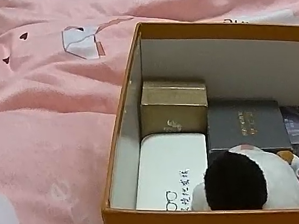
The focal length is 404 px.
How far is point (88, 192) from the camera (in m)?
0.248
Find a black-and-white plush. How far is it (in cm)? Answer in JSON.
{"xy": [245, 186], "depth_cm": 23.1}
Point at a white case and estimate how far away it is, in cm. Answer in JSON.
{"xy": [171, 171], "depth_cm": 32.1}
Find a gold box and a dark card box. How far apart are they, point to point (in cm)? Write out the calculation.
Gold box: at (174, 105), depth ≈ 33.9 cm
Dark card box: at (246, 126), depth ≈ 36.0 cm
Offset across the image ≈ 6.5 cm
Depth offset = 36.0 - 33.9 = 2.1 cm
Straight-line distance = √(offset across the image² + depth offset²) = √(6.5² + 2.1²) = 6.8 cm
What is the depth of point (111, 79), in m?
0.408
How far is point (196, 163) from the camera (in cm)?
32.8
